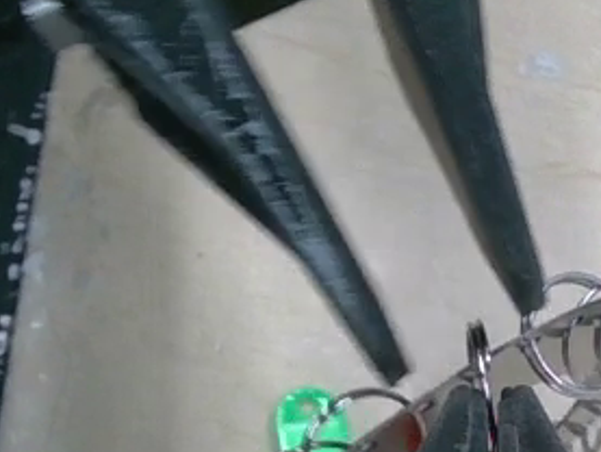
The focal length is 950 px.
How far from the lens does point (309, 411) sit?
11.75 inches

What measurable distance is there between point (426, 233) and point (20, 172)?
0.137 metres

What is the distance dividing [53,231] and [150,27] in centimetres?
21.5

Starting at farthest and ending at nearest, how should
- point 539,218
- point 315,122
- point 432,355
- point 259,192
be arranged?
point 315,122
point 539,218
point 432,355
point 259,192

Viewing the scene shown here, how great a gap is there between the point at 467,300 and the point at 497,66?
0.103m

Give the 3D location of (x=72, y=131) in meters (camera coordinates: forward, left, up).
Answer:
(0.354, 0.076, 0.032)

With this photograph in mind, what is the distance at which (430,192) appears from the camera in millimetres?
340

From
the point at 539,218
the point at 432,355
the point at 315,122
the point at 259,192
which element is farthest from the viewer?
the point at 315,122

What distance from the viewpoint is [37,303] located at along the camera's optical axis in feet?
1.055

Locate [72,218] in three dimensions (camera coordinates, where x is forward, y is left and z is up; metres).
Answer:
(0.337, 0.073, 0.002)

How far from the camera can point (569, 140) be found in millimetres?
350

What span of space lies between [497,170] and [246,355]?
0.187 meters

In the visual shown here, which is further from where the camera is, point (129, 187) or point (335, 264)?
point (129, 187)

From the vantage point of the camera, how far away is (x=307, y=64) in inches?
14.52

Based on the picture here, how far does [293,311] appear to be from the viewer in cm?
31.8

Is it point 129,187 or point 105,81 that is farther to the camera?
point 105,81

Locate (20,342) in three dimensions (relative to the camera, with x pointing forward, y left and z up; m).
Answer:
(0.315, 0.085, -0.037)

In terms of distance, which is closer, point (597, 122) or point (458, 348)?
point (458, 348)

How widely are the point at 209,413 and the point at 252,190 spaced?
17.8cm

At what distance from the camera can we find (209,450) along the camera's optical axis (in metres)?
0.295

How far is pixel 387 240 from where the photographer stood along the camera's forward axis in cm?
33.1

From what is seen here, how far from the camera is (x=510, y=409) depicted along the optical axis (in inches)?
4.95

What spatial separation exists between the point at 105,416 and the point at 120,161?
0.092m
